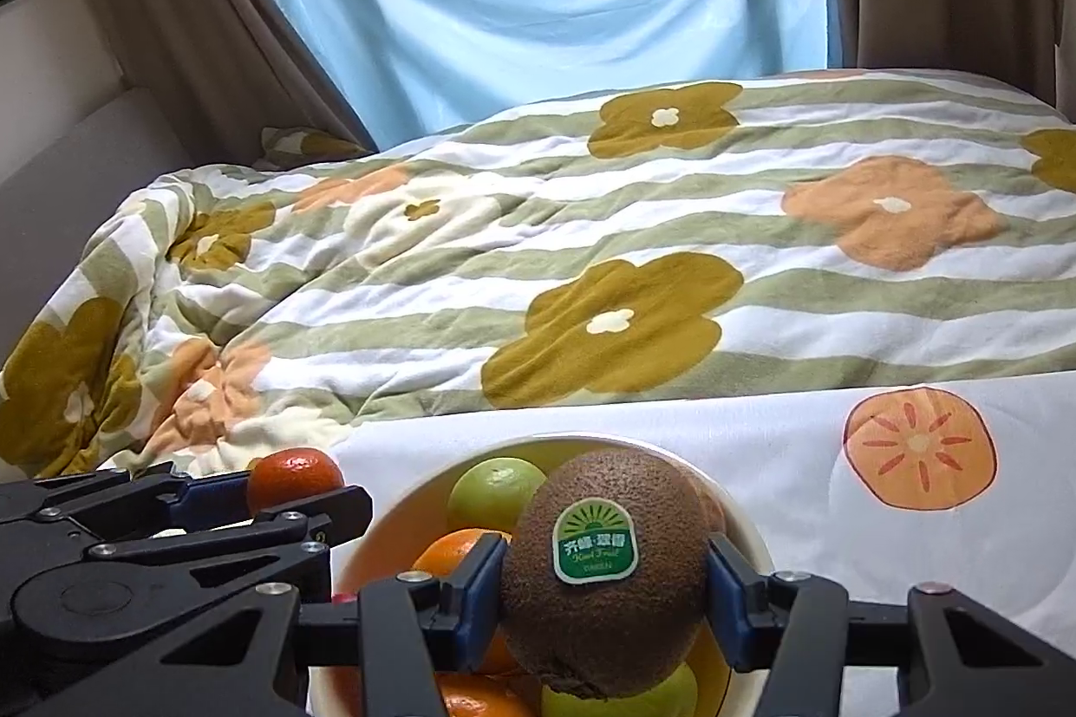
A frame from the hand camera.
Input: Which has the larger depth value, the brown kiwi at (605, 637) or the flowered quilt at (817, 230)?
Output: The flowered quilt sits farther back.
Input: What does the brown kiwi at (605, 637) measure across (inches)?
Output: That'd be about 1.6 inches.
